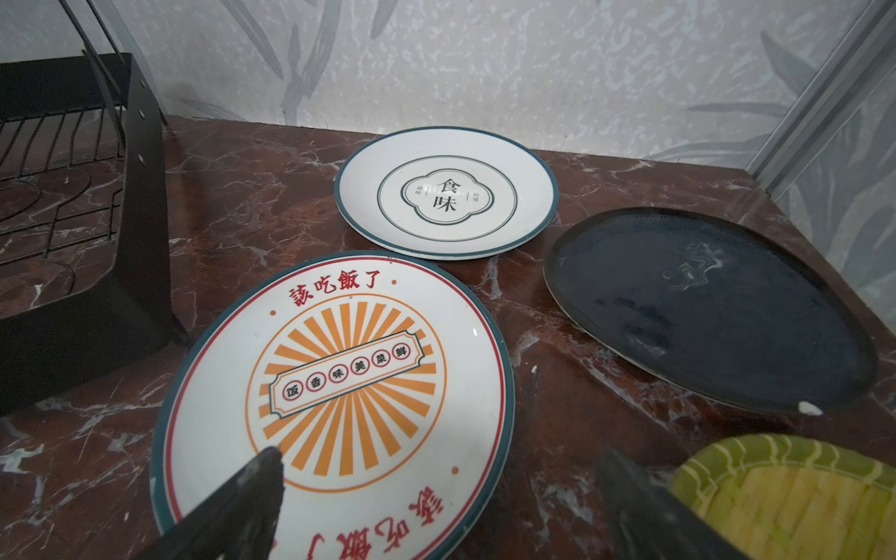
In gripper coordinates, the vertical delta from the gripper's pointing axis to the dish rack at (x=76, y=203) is 1.8cm up.
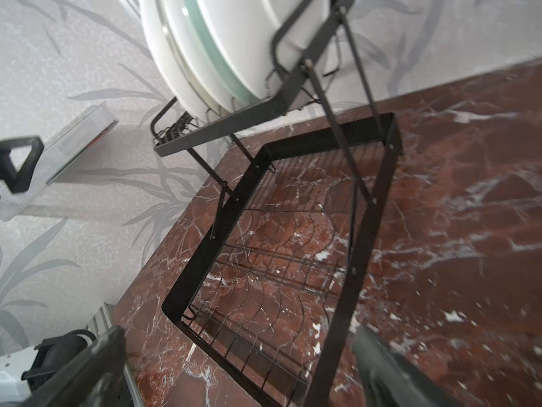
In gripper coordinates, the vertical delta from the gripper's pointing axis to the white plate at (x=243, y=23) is 12.6cm up.
